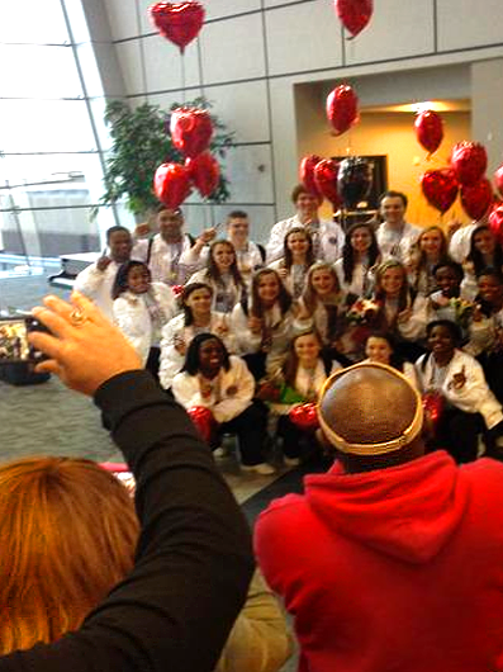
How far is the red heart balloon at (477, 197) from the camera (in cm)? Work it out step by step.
Opposite edges: (478, 179), (478, 221)
Real size: about 34.1 cm
Size in the image = 221 - 179 = 42 px
Focal length: about 760 px
Depth = focal length * real size / size in the image = 760 * 34.1 / 42 = 617.0 cm
